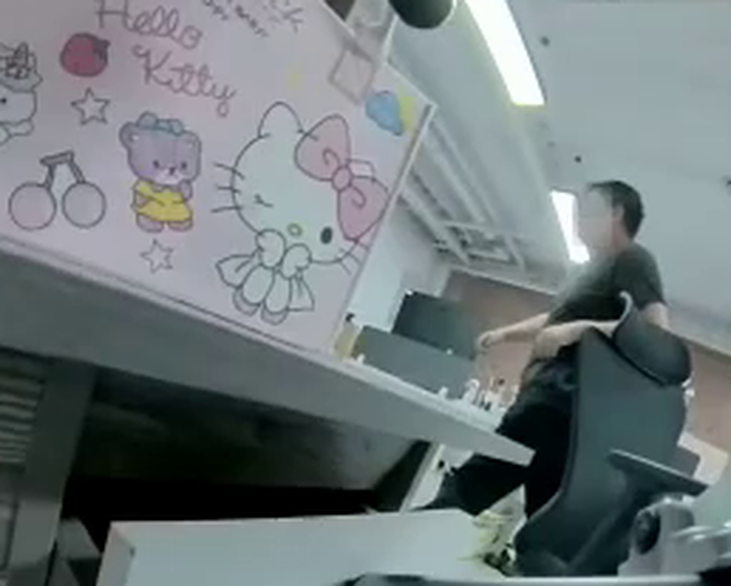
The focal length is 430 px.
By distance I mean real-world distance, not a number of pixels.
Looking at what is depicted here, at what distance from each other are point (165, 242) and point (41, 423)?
0.635 ft

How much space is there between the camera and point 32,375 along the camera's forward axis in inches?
2.96

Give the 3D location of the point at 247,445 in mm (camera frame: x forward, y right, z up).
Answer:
(157, -47, -60)

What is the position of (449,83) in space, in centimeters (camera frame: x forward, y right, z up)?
(325.4, 62.9, 158.2)

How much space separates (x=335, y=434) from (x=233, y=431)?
61 millimetres

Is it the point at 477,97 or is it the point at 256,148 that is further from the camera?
the point at 477,97

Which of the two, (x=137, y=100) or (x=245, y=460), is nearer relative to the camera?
(x=245, y=460)

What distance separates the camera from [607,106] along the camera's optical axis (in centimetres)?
272.1

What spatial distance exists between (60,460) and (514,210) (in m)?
4.918

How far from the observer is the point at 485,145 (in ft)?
12.499

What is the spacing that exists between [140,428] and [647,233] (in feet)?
14.904

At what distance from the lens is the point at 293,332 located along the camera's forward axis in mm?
335

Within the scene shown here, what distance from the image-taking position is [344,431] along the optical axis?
20.0 cm

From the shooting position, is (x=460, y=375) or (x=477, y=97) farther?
(x=477, y=97)

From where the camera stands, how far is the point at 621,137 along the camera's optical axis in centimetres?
290.7

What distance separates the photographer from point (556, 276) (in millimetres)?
5039

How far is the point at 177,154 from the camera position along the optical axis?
0.836 ft

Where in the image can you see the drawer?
[242,559]
